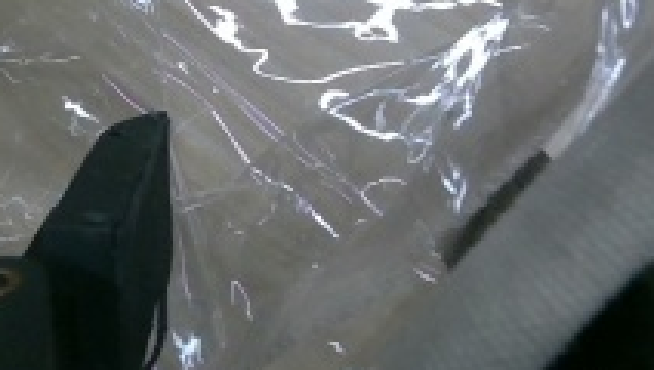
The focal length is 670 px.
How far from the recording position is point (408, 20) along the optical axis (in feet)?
0.763

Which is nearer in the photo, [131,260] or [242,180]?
[131,260]

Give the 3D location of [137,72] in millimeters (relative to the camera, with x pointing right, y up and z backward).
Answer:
(-65, 39, -222)

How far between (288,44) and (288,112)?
0.025 m

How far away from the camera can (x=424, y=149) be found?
0.223 metres

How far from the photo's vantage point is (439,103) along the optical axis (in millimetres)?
227

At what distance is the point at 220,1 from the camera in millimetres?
230

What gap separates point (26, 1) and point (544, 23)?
18.2 cm

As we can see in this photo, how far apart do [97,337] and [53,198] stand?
0.149 meters

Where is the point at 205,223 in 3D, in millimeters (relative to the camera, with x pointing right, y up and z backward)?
(-39, -12, -213)

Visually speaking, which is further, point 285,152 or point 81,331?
point 285,152

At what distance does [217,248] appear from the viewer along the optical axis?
21.2cm

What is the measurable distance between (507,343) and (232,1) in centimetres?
18.4

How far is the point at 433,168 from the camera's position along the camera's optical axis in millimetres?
221

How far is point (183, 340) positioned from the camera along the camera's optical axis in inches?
8.11

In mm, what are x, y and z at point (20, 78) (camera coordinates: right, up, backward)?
(-106, 36, -219)

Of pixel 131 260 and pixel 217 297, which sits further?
pixel 217 297

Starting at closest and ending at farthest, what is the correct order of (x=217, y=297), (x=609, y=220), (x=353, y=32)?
1. (x=609, y=220)
2. (x=217, y=297)
3. (x=353, y=32)

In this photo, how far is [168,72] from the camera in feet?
0.732

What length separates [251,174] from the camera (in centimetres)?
21.8

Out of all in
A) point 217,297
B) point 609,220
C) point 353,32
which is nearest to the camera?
point 609,220

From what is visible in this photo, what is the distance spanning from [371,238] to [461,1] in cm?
9.0

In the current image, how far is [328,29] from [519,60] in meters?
0.065
